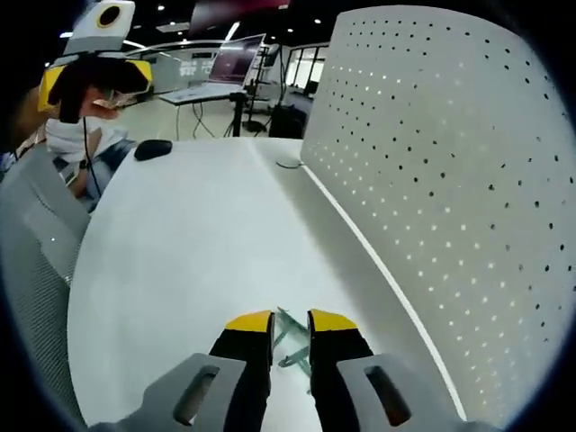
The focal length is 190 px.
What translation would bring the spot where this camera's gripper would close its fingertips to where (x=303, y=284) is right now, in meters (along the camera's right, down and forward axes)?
(0.003, 0.013, 0.075)

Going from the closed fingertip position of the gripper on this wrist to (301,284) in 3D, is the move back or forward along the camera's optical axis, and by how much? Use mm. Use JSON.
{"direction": "forward", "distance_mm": 74}

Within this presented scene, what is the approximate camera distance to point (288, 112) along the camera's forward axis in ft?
6.999

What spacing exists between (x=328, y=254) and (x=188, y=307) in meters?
0.178

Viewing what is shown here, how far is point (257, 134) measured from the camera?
271.6cm

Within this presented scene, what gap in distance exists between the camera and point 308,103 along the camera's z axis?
6.797ft

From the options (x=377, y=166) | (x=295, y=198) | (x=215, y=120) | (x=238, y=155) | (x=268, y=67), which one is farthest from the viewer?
(x=215, y=120)

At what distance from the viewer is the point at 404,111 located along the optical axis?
6.58 inches

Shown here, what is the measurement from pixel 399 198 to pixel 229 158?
0.333m

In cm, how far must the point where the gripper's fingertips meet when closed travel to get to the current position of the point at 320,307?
6.9

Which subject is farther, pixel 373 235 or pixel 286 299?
pixel 373 235

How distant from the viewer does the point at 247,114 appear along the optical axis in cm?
326.2

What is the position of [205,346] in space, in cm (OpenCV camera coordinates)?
(-7.5, 10.9, 12.9)

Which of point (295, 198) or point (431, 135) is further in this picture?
point (295, 198)

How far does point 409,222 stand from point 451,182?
0.072 meters

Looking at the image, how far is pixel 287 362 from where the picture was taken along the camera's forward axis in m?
0.126

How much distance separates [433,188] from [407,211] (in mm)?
46

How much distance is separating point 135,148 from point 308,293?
526 millimetres

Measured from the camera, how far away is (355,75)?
21.6 cm

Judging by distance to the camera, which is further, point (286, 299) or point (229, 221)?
point (229, 221)

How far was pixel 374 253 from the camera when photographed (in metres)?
0.258

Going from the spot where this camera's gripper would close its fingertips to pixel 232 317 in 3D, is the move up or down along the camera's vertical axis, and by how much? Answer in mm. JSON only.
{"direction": "down", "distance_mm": 34}

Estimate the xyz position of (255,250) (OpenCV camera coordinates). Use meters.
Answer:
(-0.043, 0.033, 0.222)

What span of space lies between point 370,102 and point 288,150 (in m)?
0.282

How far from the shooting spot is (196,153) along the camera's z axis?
374 mm

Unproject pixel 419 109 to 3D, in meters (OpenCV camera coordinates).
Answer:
(0.144, -0.127, 0.148)

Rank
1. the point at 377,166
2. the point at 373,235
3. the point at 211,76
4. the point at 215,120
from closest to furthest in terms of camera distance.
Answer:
1. the point at 377,166
2. the point at 373,235
3. the point at 211,76
4. the point at 215,120
